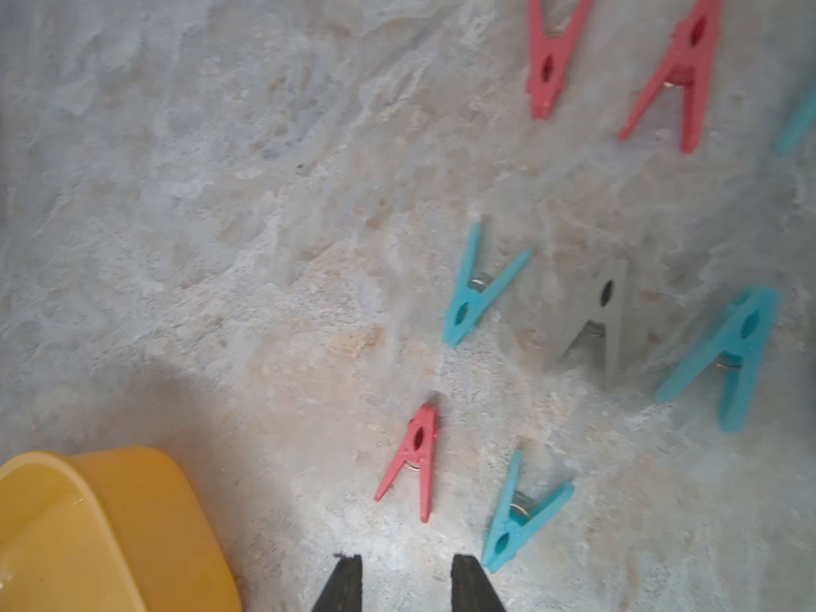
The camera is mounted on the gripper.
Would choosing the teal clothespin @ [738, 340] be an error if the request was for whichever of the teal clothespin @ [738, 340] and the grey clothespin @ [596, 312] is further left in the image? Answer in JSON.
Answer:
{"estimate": "yes"}
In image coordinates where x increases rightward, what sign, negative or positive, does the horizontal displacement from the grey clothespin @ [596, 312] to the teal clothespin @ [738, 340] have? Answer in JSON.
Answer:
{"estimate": "positive"}
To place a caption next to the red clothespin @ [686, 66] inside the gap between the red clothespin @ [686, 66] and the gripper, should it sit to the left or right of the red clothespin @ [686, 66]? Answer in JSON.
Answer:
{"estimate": "left"}
